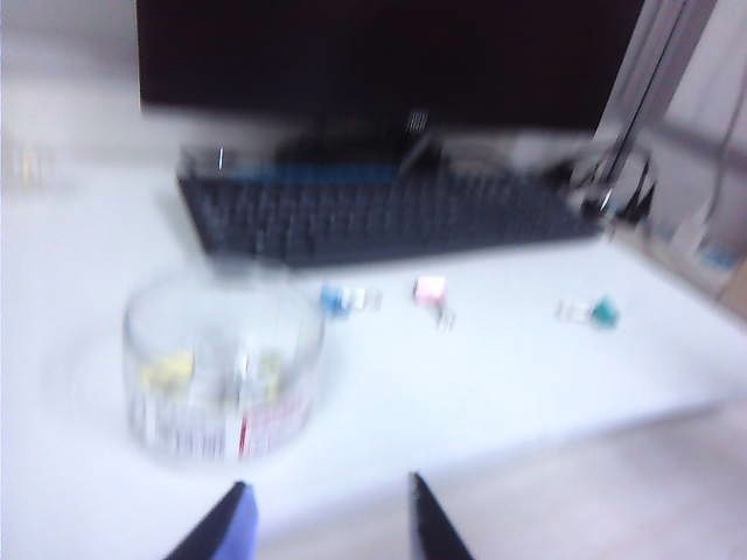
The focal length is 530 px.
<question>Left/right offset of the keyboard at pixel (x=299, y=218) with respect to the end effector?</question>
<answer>left by 7cm</answer>
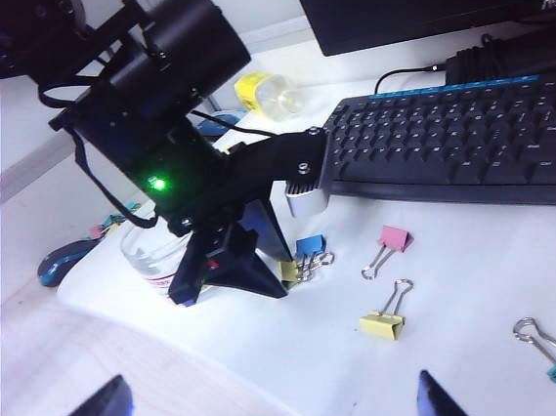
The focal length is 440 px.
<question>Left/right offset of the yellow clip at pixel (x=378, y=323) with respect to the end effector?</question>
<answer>right by 5cm</answer>
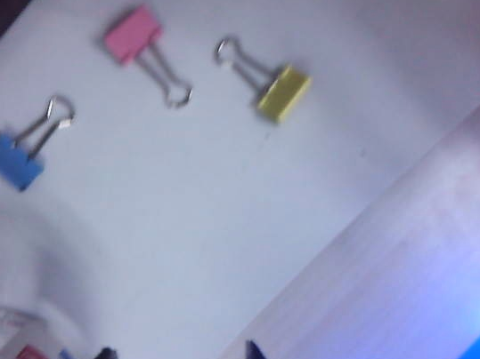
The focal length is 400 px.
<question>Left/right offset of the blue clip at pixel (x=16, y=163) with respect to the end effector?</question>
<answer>left by 9cm</answer>
